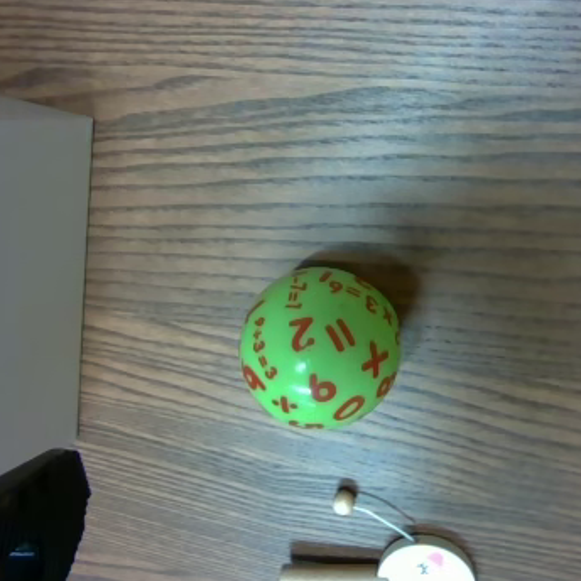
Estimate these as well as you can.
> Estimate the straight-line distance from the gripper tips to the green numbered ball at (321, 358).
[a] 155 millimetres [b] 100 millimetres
b
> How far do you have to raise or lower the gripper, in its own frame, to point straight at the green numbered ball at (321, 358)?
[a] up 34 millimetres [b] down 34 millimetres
b
